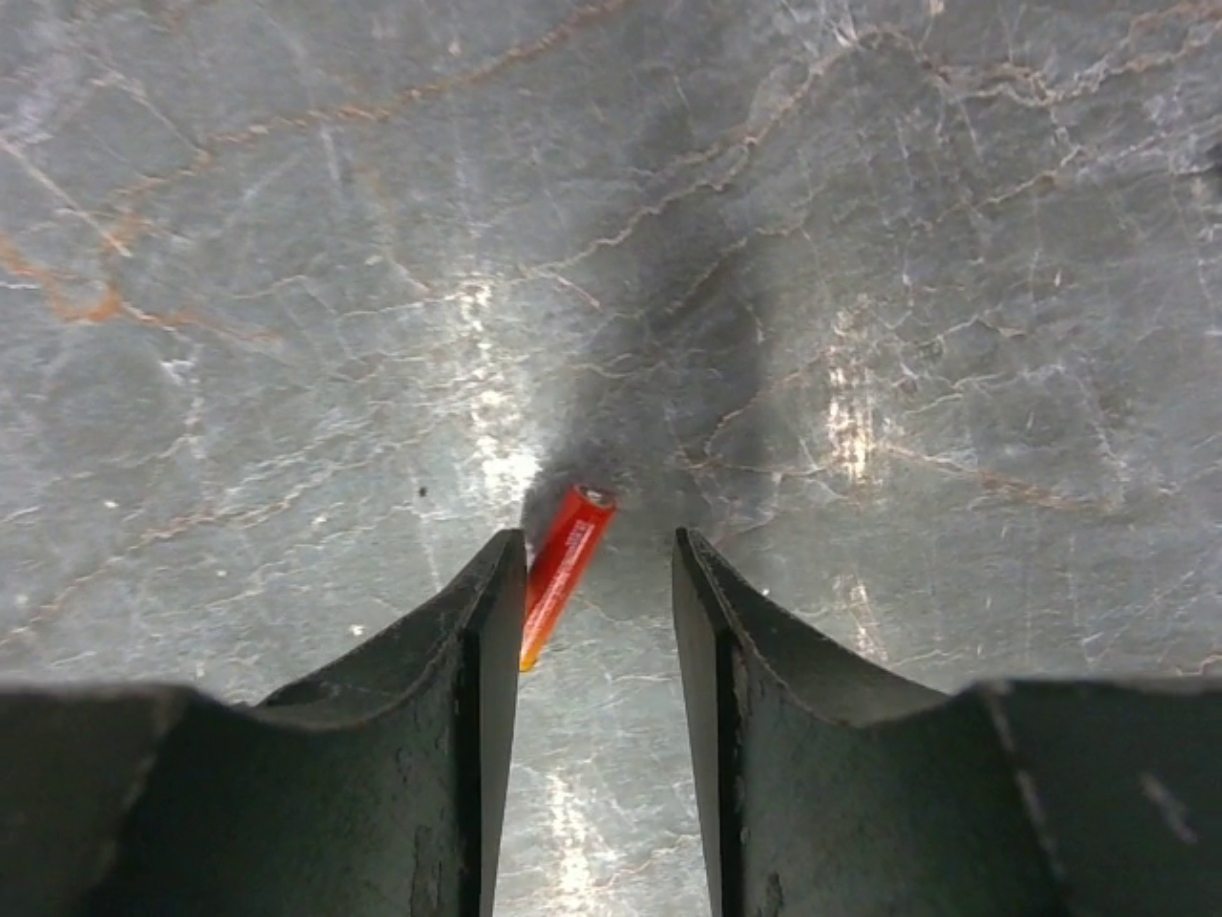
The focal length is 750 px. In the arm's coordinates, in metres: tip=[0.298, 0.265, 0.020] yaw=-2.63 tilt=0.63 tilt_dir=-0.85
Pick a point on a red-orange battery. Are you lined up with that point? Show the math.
Red-orange battery: pixel (568, 551)
Where the gripper would land, going straight down: (599, 543)
Offset right in the image ≈ -0.006 m
Offset up in the image ≈ -0.002 m
Image right, in the arm's axes = (cos(yaw), sin(yaw)) = (cos(-2.63), sin(-2.63)) = (-0.872, -0.490)
Image up, in the arm's axes = (-sin(yaw), cos(yaw)) = (0.490, -0.872)
Move = offset right * image right + offset up * image up = -0.006 * (-0.872, -0.490) + (-0.002) * (0.490, -0.872) = (0.004, 0.005) m
New position = tip + move = (0.298, 0.265) + (0.004, 0.005) = (0.302, 0.270) m
Distance to move = sqrt(0.004^2 + 0.005^2) = 0.006 m
Lined up (within 0.02 m)? 0.006 < 0.02, so yes
